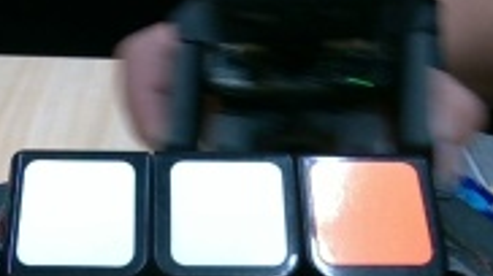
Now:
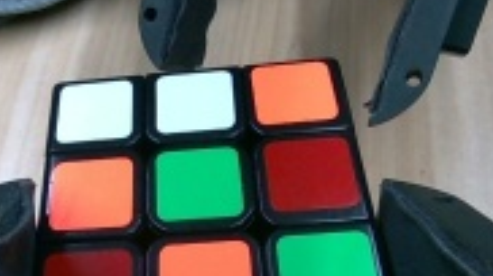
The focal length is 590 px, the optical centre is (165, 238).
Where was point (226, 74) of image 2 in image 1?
moved
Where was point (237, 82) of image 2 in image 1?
moved
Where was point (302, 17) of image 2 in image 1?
out of view
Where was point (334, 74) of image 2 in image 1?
moved
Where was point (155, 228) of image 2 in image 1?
moved
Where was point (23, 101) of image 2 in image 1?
out of view
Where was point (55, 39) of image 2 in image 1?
out of view
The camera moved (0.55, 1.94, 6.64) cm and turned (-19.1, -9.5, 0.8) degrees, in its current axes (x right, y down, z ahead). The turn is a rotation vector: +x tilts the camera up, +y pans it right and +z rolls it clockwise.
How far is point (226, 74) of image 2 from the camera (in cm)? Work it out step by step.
Match in image 1: it moved, so can't triangulate
Depth ≈ 10.2 cm
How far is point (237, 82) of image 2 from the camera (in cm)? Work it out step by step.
Match in image 1: it moved, so can't triangulate
Depth ≈ 10.1 cm
